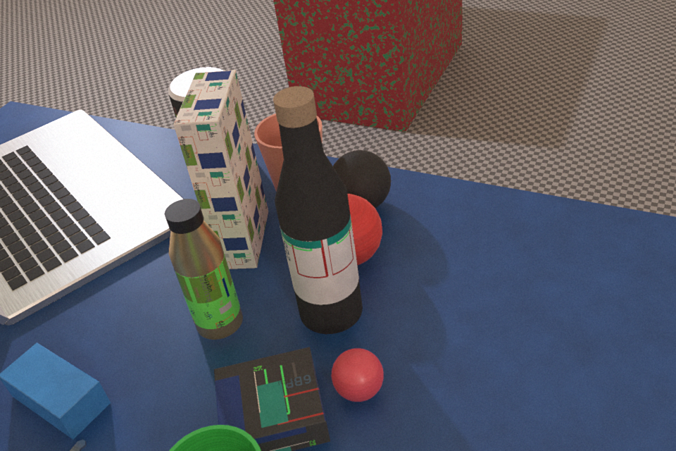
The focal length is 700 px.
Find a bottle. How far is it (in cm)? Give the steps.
Position in the image: (315, 220)
Opposite edges: (278, 215), (349, 205)
Span in the image = √((349 − 278)² + (215 − 205)²) = 72 px
True span ≈ 5.8 cm
Depth = focal length × true span / span in the image = 700 × 5.8 / 72 = 56.4 cm
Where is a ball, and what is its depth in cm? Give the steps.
Position in the image: (365, 175)
Opposite edges: (336, 160), (389, 188)
Span in the image = √((389 − 336)² + (188 − 160)²) = 60 px
True span ≈ 6.3 cm
Depth = focal length × true span / span in the image = 700 × 6.3 / 60 = 73.5 cm
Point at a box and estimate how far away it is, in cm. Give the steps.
Position in the image: (223, 165)
Opposite edges: (198, 72), (244, 268)
Span in the image = √((244 − 198)² + (268 − 72)²) = 201 px
True span ≈ 19.8 cm
Depth = focal length × true span / span in the image = 700 × 19.8 / 201 = 69.0 cm
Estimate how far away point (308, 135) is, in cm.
51.6
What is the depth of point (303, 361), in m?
0.580
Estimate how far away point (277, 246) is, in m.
0.736
